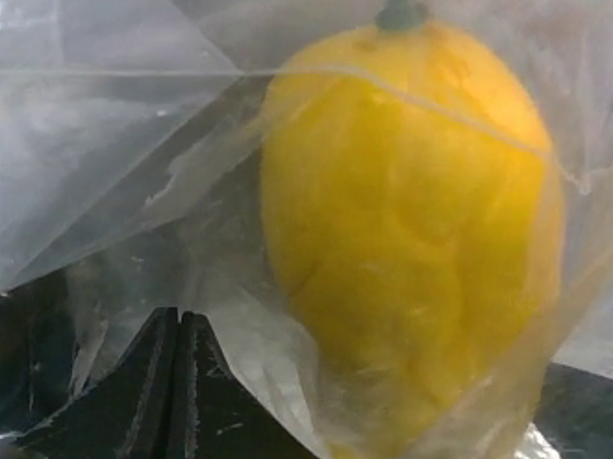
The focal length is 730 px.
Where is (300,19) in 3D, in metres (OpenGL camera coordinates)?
(-0.001, 0.036, -0.124)

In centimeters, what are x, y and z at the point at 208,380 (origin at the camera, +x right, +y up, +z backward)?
(-1.4, -2.2, -10.2)

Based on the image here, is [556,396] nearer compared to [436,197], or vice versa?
[436,197]

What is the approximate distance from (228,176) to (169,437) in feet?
0.209

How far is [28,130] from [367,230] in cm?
5.9

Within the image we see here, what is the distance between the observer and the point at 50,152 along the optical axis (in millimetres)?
122

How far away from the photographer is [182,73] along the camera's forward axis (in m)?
0.123

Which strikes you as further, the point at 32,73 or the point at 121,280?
the point at 121,280

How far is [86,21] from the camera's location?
0.113 m

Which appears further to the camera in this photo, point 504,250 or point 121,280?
point 121,280

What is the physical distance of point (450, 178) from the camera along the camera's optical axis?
4.31 inches

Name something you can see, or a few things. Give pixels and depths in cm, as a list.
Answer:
- yellow lemon-like fake food (408, 237): 11.4 cm

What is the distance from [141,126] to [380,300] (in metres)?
0.051

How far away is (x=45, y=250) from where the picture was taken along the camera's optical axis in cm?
12.8

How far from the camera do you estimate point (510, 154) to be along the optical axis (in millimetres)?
111

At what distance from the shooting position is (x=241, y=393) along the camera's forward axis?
0.099 meters

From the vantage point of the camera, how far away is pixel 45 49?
11.3 cm
